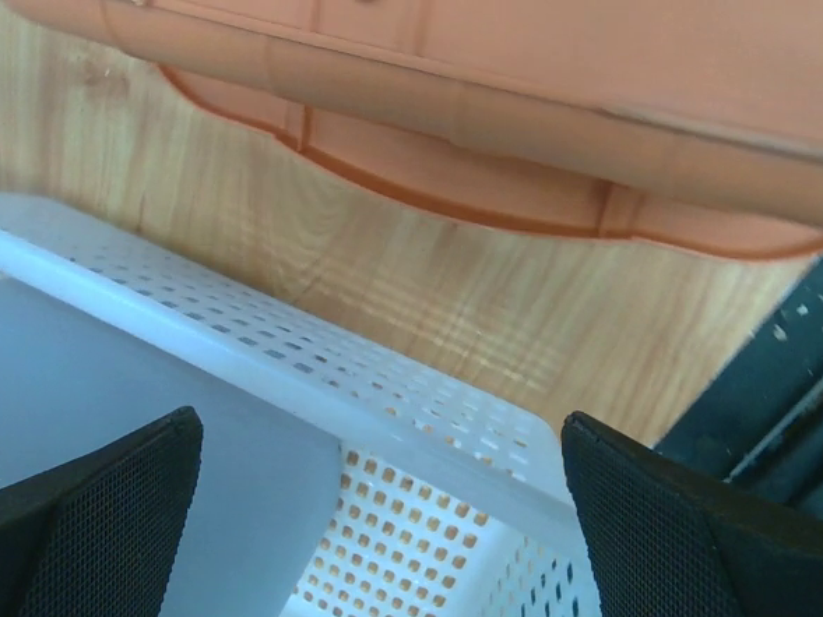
How much further along its pointing direction must the tool tip go to reach the level of the white basket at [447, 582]? Give it in centimetres.
around 2.1 cm

Which side of the fingers is the white basket on, and how far over? Give it in centimetres.
3.4 cm to the right

